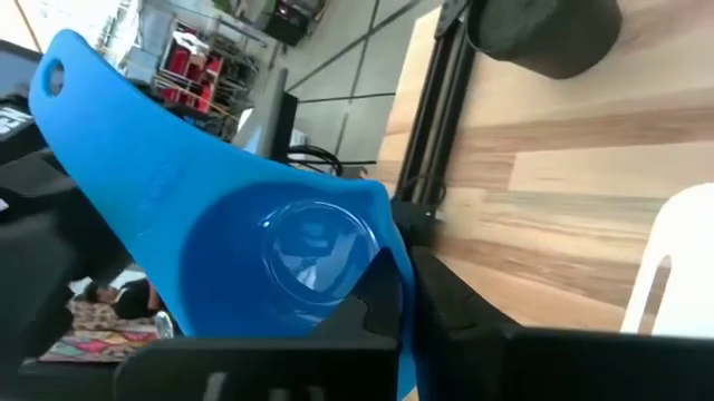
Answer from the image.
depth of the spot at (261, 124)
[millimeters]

The depth is 846 millimeters.

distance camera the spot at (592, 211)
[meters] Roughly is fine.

Looks like 0.31 meters.

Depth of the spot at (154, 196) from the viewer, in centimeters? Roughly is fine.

The spot at (154, 196) sits about 11 centimeters away.

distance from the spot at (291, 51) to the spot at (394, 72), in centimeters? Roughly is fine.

295 centimeters or so.

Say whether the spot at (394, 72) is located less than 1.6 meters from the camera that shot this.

no

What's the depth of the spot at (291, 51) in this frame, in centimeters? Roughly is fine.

It's 476 centimeters away.

